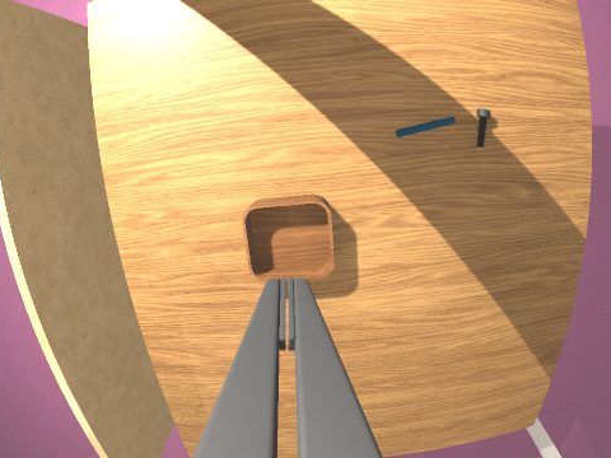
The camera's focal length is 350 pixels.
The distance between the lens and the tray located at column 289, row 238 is 17.6 in.
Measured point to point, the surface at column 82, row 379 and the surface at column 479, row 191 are 24.8 in apart.
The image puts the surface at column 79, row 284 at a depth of 17.7 in.
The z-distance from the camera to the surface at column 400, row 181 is 16.8 in.
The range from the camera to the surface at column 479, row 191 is 16.8 in.
